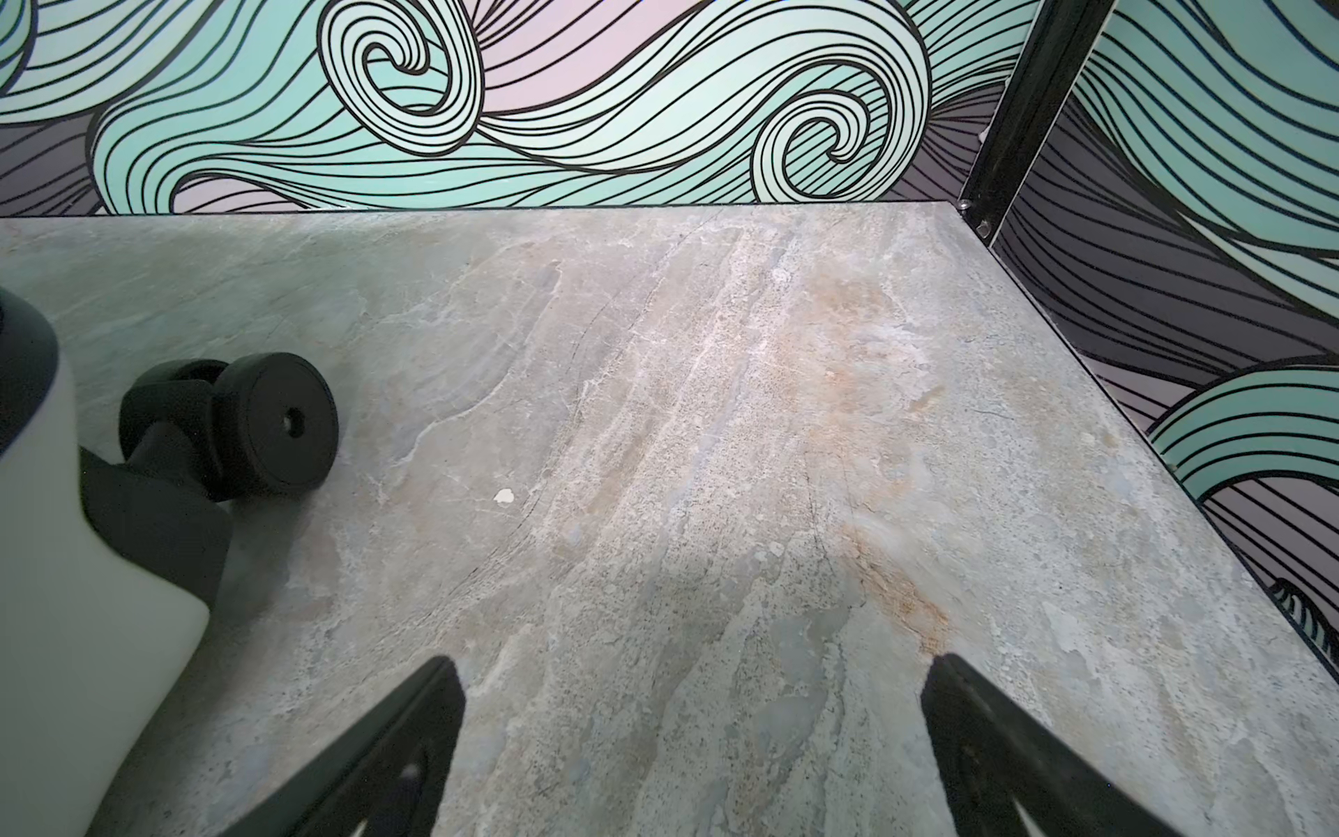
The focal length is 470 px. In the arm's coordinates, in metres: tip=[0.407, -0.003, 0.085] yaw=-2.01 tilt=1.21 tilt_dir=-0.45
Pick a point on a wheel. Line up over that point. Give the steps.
Wheel: at (275, 428)
Spot straight below the gripper: (672, 759)
Error right in the image ≈ -0.162 m
Error up in the image ≈ 0.096 m
Image right, in the arm's axes = (cos(yaw), sin(yaw)) = (cos(-2.01), sin(-2.01)) = (-0.425, -0.905)
Image up, in the arm's axes = (-sin(yaw), cos(yaw)) = (0.905, -0.425)
Move = error right × image right + error up × image up = -0.162 × (-0.425, -0.905) + 0.096 × (0.905, -0.425) = (0.156, 0.106) m
Goal = tip + move = (0.407, -0.003) + (0.156, 0.106) = (0.563, 0.103) m
Length of the move = √(0.156² + 0.106²) = 0.189 m
Lined up before moving (within 0.02 m)? 0.189 ≥ 0.02, so no
